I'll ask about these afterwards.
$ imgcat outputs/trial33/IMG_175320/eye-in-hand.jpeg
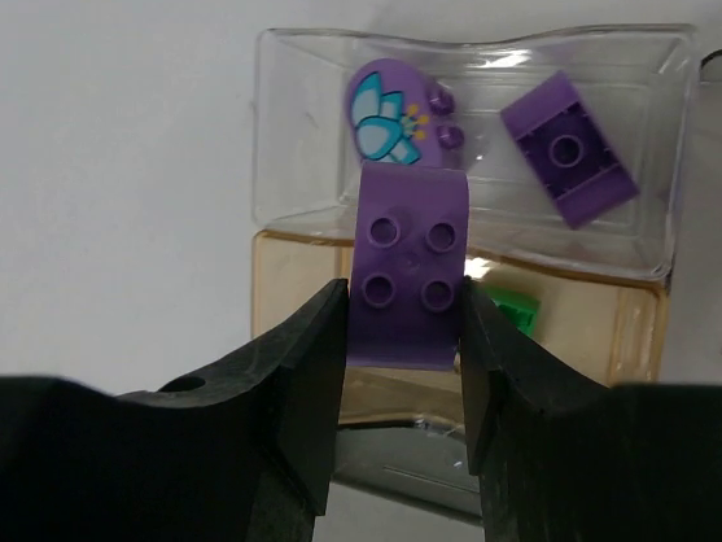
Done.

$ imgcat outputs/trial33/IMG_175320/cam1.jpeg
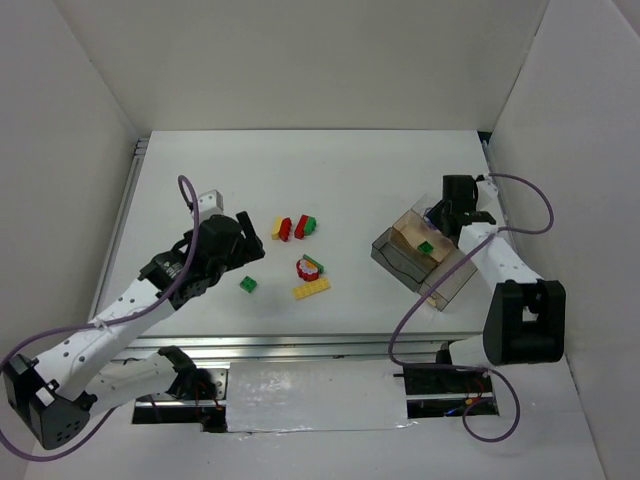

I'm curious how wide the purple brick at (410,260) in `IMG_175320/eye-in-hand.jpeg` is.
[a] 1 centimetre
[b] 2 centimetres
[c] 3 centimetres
c
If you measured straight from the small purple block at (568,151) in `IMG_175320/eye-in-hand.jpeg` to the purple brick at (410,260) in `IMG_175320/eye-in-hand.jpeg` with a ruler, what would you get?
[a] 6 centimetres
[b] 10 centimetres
b
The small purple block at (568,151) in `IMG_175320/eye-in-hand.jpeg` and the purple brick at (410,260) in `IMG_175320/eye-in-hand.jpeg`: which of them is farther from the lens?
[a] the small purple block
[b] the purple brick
a
